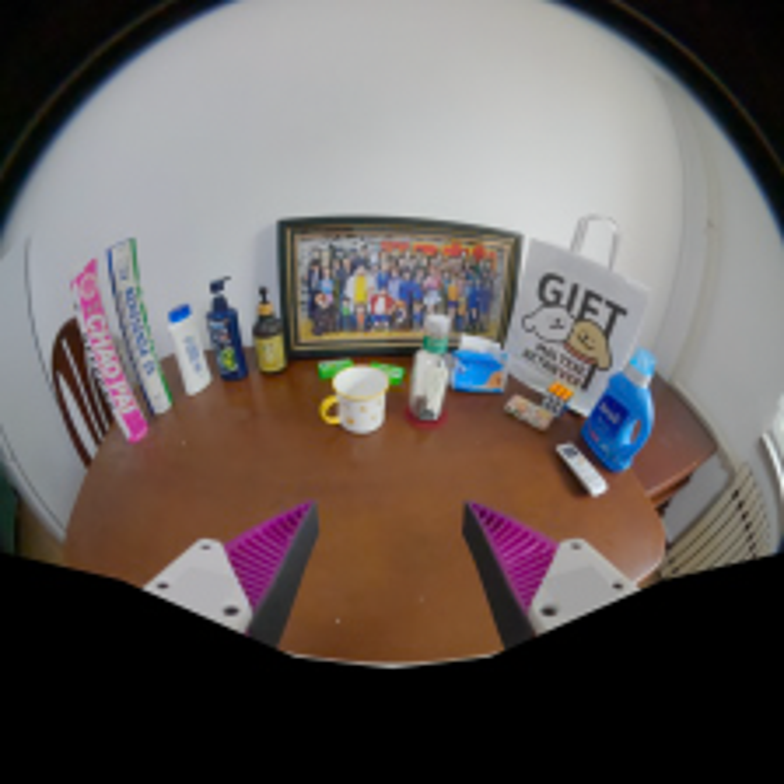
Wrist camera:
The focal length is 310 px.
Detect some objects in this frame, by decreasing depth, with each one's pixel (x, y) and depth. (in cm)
1. framed group photo: [348, 285]; 68.0 cm
2. blue tissue pack: [474, 372]; 66.0 cm
3. white mug: [362, 393]; 57.6 cm
4. white bottle: [194, 372]; 57.6 cm
5. white gift bag: [579, 323]; 56.0 cm
6. dark blue pump bottle: [222, 320]; 55.5 cm
7. white remote control: [568, 453]; 51.6 cm
8. clear glass bottle: [432, 358]; 50.6 cm
9. blue detergent bottle: [624, 400]; 44.8 cm

